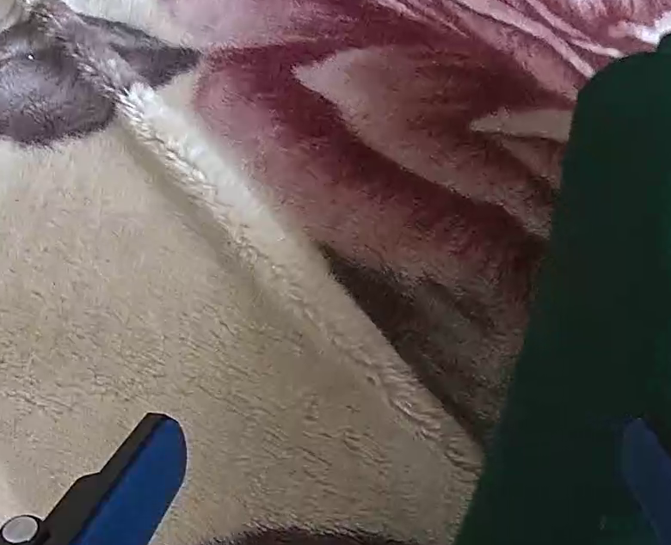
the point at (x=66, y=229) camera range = 22.8 cm
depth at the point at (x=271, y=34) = 27.2 cm
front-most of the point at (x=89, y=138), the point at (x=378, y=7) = the point at (x=89, y=138)
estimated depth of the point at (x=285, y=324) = 22.0 cm
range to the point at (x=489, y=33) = 28.3 cm
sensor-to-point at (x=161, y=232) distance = 22.9 cm
